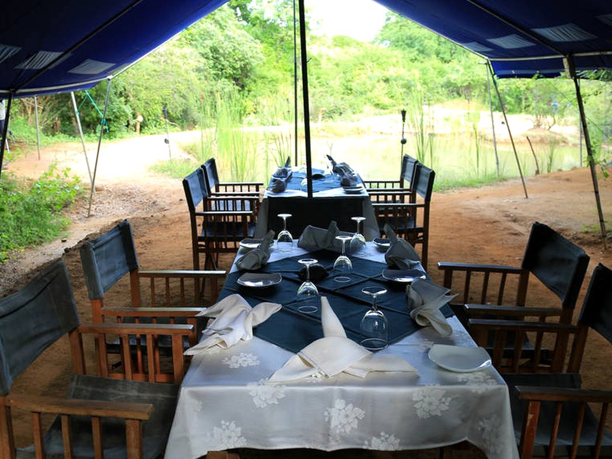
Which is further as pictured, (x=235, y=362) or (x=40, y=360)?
(x=40, y=360)

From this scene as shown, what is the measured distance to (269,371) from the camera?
6.22 feet

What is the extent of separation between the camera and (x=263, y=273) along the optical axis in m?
2.83

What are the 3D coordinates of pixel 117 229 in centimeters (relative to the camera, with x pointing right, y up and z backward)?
(-95, 0, -298)

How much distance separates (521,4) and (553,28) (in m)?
0.37

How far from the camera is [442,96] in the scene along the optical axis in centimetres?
1706

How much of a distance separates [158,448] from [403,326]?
3.24 ft

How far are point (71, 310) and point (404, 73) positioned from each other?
16.2 metres

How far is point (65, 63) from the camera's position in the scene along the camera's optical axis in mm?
4502

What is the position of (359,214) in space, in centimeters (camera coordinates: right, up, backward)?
(43, 12, -463)

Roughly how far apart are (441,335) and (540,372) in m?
1.25

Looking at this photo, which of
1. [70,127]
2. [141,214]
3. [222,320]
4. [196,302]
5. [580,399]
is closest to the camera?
[580,399]

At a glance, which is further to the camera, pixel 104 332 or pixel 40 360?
pixel 40 360

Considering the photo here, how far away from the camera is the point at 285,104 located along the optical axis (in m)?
11.0

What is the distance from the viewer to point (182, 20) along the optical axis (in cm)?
565

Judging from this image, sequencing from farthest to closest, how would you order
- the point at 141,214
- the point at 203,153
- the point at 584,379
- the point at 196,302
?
the point at 203,153, the point at 141,214, the point at 196,302, the point at 584,379

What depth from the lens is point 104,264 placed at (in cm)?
278

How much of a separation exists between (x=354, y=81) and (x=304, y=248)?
47.9 feet

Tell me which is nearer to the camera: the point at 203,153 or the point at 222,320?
the point at 222,320

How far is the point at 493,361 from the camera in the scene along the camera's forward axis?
2427 millimetres

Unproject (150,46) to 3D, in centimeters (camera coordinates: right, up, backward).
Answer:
(-156, 183, -590)

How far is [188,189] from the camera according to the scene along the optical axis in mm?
4522

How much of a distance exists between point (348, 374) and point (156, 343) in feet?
3.60
